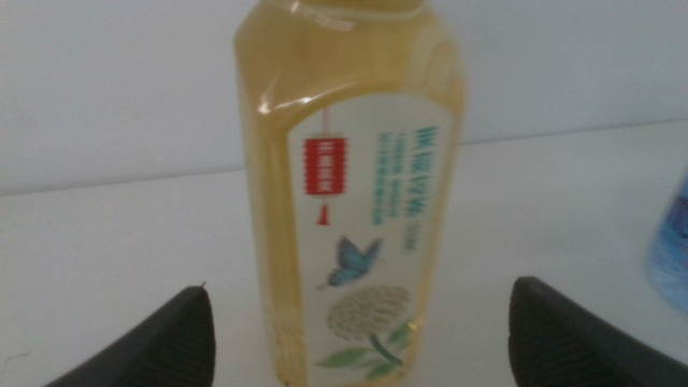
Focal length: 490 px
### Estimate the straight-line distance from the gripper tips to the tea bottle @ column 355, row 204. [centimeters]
about 3.0 cm

